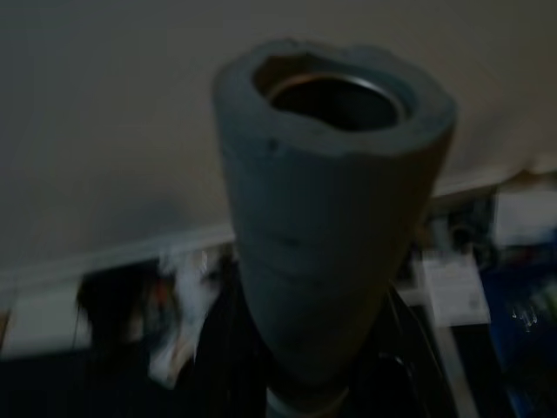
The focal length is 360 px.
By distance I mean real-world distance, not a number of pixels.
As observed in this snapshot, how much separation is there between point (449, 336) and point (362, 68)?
65.9 centimetres

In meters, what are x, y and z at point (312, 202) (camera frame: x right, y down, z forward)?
(0.004, -0.001, 0.051)

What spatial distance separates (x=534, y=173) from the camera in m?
0.613

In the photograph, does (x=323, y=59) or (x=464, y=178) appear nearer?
(x=323, y=59)

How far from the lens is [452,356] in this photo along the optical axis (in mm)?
597

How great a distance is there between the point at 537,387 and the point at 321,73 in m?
0.698

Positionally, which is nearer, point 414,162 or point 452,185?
point 414,162

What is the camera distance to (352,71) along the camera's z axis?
0.209ft

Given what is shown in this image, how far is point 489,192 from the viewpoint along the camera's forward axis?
645 mm

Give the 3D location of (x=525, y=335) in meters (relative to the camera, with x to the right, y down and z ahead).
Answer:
(0.400, 0.210, 0.584)

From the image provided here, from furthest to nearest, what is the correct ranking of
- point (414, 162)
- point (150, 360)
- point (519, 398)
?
point (150, 360) > point (519, 398) > point (414, 162)

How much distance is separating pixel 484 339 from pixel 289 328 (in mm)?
667

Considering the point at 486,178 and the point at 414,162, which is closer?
the point at 414,162

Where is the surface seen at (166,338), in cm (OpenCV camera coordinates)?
(-23.3, 26.0, 71.1)

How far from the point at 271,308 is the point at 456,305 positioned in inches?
25.88

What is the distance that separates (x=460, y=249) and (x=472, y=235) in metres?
0.036

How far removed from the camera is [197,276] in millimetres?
704

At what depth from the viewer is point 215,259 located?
709 mm

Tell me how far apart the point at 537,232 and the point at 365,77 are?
703mm

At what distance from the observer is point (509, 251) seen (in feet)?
2.065

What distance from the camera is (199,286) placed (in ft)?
2.292

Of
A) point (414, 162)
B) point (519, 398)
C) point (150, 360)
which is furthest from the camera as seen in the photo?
point (150, 360)

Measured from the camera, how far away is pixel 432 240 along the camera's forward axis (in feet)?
2.173
